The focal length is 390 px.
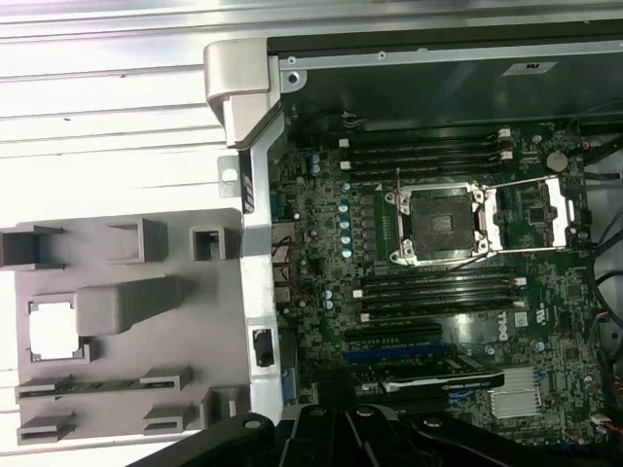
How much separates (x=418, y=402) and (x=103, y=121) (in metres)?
0.403

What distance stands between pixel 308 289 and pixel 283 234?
60 millimetres

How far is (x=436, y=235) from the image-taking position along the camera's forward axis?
0.358m

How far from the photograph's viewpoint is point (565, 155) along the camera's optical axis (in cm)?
36.6

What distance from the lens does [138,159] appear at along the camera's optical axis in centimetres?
37.5

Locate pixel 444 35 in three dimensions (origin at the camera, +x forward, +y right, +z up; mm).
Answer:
(213, 74, 113)

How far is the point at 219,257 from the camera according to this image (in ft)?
1.184

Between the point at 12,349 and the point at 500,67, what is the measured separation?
47.8 centimetres

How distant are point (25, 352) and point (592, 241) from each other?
558mm

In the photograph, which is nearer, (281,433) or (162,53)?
(281,433)

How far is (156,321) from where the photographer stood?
363 millimetres

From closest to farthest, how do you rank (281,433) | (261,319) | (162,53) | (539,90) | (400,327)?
(281,433) < (261,319) < (539,90) < (400,327) < (162,53)

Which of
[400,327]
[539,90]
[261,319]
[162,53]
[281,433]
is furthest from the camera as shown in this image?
[162,53]

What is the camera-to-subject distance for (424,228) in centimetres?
35.8

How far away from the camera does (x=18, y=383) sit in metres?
0.365

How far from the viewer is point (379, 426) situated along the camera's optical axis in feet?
0.355

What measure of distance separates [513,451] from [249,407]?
0.296 metres

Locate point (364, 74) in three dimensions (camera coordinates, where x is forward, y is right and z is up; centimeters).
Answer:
(22.7, 3.1, 9.7)

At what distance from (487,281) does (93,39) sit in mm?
449

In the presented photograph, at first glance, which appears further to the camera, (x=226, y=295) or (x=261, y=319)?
(x=226, y=295)

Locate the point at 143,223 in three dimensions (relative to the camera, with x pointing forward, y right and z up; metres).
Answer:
(0.332, -0.145, 0.013)

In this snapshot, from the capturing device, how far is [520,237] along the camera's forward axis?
0.363 meters

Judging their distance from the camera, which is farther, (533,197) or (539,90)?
(533,197)
